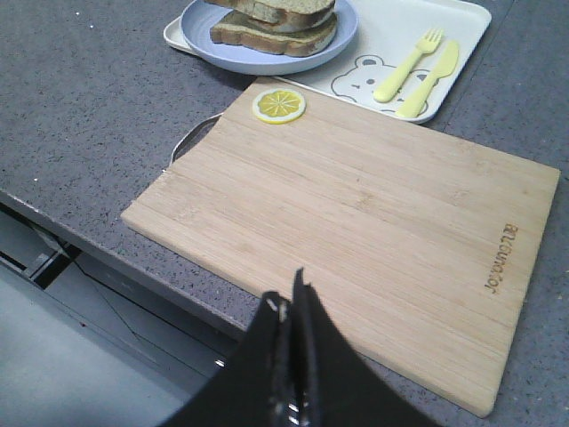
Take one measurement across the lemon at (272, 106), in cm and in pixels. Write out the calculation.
Real span ≈ 5.7 cm
Edges: (252, 106), (305, 106)
Span in the image = 305 − 252 = 53 px
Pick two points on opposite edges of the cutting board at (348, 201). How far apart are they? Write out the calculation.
Real span ≈ 32.1 cm
Edges: (212, 129), (524, 296)
Span in the image = √((524 − 212)² + (296 − 129)²) = 354 px
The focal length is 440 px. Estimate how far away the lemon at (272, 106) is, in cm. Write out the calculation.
Depth = focal length × real span ÷ span in the image = 440 × 5.7 ÷ 53 = 47.3 cm
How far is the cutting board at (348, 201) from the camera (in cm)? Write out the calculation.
Depth = focal length × real span ÷ span in the image = 440 × 32.1 ÷ 354 = 39.9 cm
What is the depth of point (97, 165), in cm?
46.0
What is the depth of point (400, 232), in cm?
37.0
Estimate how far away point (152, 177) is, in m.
0.446
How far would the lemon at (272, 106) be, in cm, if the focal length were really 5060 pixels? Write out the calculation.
Depth = focal length × real span ÷ span in the image = 5060 × 5.7 ÷ 53 = 544.2 cm
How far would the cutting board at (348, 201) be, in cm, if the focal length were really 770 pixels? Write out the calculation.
Depth = focal length × real span ÷ span in the image = 770 × 32.1 ÷ 354 = 69.8 cm
